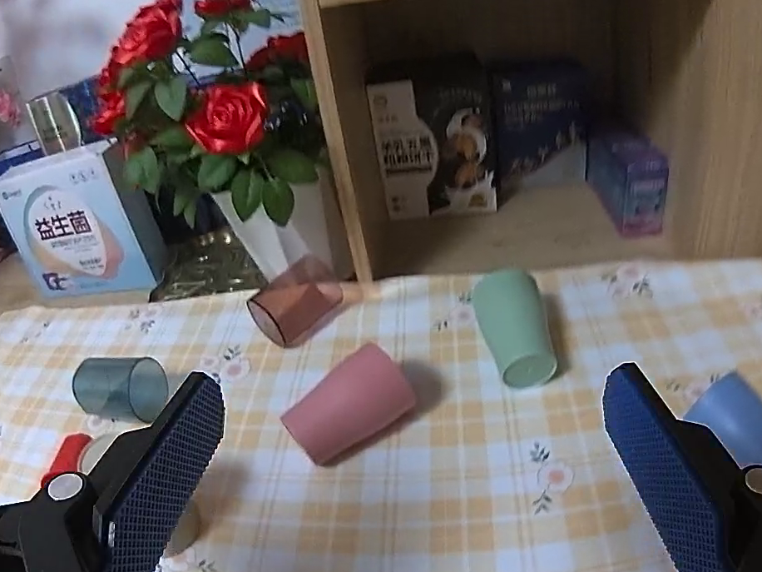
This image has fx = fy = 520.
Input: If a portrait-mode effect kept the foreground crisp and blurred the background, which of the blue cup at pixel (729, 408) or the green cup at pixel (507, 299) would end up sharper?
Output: the blue cup
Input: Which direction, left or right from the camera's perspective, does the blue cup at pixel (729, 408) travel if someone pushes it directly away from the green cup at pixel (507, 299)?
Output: right
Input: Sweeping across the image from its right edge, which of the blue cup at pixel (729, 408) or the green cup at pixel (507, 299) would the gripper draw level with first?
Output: the blue cup
